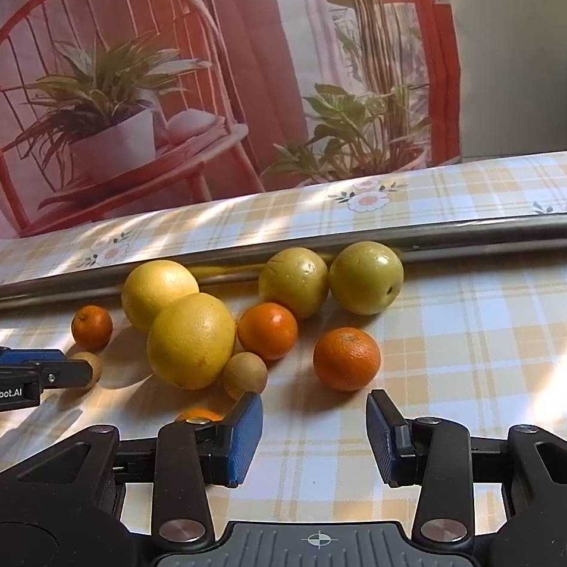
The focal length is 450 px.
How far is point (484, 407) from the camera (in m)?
0.220
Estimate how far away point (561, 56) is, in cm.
103.0
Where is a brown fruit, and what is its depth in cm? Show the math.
Pixel: (244, 375)
Edges: (220, 383), (266, 366)
Apparent size = sqrt((266 - 220)^2 + (383 - 366)^2) = 49 px
Actual size: about 2.9 cm
Depth = focal length * actual size / apparent size = 450 * 2.9 / 49 = 26.6 cm
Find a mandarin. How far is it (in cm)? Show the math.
Pixel: (347, 359)
Edges: (322, 383), (370, 335)
Apparent size = sqrt((370 - 322)^2 + (383 - 335)^2) = 68 px
Actual size: about 3.7 cm
Depth = focal length * actual size / apparent size = 450 * 3.7 / 68 = 24.5 cm
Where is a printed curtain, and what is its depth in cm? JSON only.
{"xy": [155, 58], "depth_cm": 57.5}
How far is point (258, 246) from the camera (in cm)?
32.2
